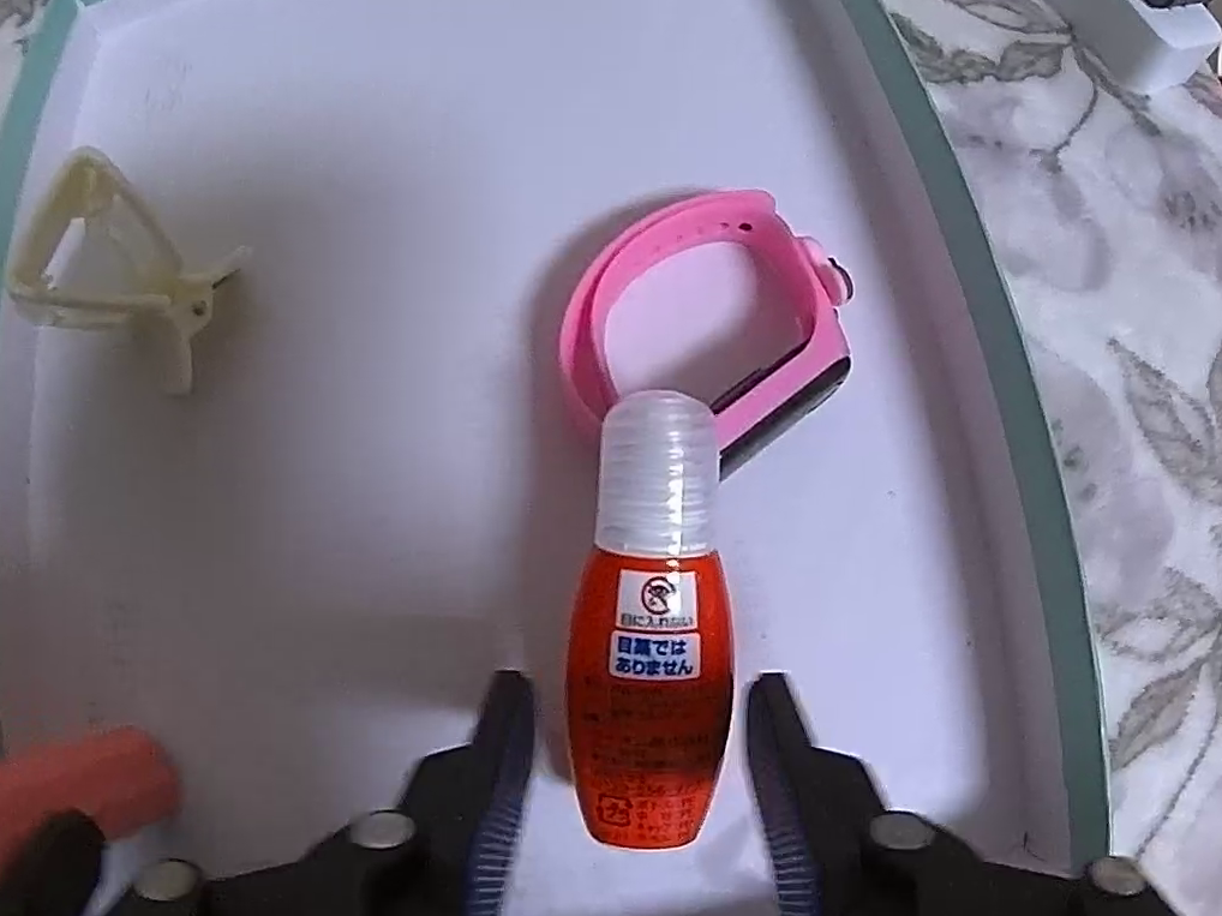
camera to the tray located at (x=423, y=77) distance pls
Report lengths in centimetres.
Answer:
16.1
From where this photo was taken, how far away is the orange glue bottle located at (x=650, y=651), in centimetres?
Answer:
10.9
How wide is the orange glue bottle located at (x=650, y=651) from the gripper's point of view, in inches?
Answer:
1.0
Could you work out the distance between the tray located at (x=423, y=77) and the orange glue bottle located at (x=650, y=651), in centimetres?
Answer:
15.0
